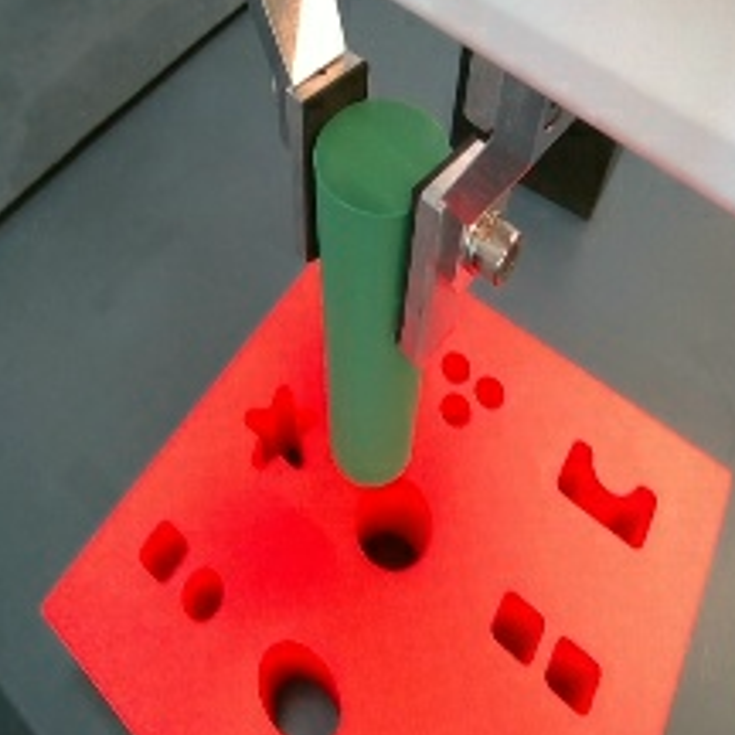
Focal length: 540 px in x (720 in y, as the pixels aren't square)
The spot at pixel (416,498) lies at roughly 0.25m from the camera.
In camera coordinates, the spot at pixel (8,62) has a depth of 0.40m.
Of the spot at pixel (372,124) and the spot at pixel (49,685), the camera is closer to the spot at pixel (372,124).
